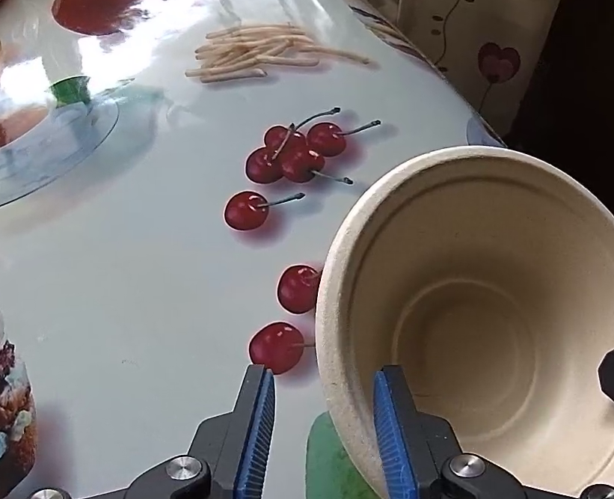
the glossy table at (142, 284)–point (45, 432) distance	2.6 inches
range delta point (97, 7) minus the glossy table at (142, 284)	2.6 inches
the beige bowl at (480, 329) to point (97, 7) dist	10.8 inches
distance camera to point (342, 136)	8.3 inches
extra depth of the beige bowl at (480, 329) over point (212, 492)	3.9 inches
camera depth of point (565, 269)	6.3 inches
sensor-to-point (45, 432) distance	5.2 inches
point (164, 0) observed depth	9.4 inches
